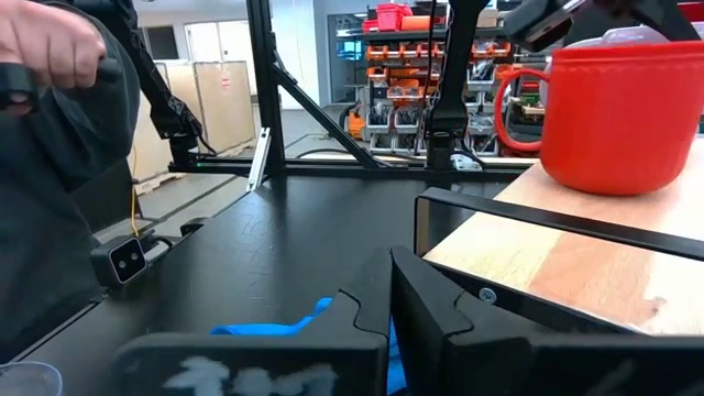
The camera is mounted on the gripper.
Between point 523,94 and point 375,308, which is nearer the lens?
Point 375,308.

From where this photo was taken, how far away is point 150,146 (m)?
2.78 metres.

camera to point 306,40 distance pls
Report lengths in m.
4.54 metres.

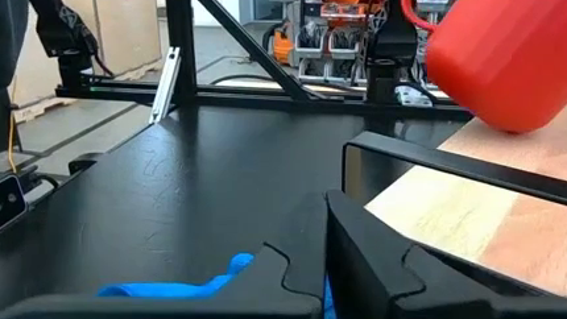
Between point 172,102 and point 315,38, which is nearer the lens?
Point 172,102.

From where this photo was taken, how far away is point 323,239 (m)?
0.08 metres.

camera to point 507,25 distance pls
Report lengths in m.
0.23 metres.

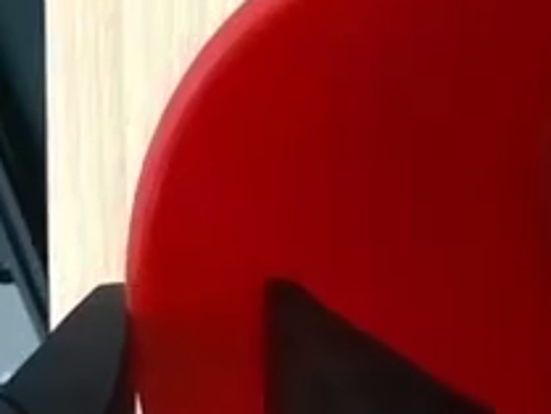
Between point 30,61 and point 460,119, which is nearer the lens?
Point 460,119.

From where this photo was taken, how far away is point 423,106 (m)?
0.12 metres.

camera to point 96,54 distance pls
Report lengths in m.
0.16 metres.

